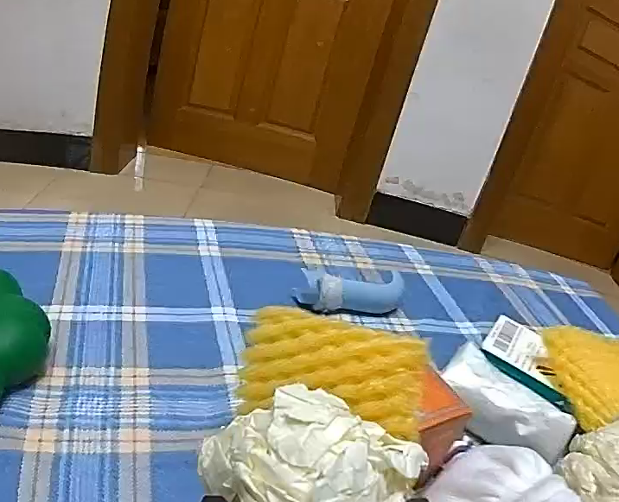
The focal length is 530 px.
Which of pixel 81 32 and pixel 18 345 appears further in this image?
pixel 81 32

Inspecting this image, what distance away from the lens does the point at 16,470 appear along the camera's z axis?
16.2 centimetres

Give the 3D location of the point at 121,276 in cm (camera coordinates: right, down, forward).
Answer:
(-10.5, 1.1, 28.5)

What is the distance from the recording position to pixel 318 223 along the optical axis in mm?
1762

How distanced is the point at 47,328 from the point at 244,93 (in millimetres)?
1828

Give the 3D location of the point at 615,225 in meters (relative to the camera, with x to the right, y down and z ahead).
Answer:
(1.347, -0.181, 2.102)

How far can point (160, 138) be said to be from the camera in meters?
2.023

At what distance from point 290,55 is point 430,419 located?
1.840 metres

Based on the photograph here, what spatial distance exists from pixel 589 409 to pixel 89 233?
1.005 feet

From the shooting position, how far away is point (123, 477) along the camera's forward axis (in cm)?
17.3

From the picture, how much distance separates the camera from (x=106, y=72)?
1.605 m

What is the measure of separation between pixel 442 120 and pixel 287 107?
1.861ft

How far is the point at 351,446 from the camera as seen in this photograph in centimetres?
10.5

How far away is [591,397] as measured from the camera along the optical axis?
0.776 feet

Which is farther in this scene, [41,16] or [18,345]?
[41,16]

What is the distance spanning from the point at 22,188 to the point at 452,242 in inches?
58.76

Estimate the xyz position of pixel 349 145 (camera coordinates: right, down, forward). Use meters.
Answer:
(0.141, -0.385, 1.897)

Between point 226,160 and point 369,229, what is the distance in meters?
0.632

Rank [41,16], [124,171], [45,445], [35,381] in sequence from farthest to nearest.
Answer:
[124,171], [41,16], [35,381], [45,445]

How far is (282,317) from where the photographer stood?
6.79 inches

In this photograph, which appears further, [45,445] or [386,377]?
[45,445]

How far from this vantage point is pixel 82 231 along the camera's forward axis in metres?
0.319

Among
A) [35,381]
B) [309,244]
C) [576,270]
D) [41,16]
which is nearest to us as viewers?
[35,381]
